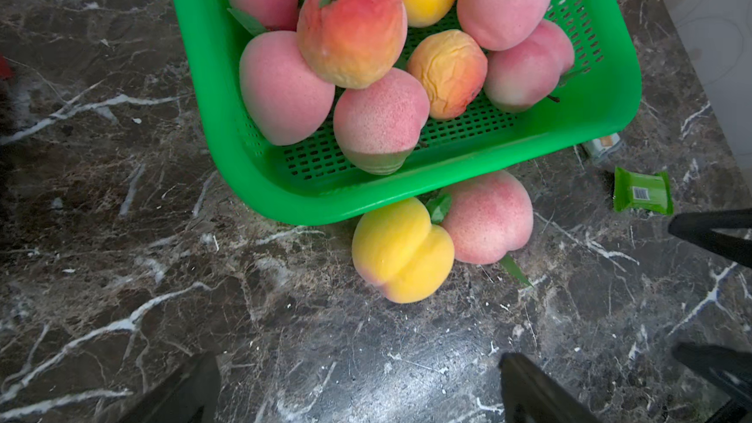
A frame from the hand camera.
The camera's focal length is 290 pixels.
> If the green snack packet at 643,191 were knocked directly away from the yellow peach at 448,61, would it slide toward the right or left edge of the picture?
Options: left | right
right
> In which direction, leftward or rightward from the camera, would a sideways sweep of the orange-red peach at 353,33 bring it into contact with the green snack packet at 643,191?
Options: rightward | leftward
rightward
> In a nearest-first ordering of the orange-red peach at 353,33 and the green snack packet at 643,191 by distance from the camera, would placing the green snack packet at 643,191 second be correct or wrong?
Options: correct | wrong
correct
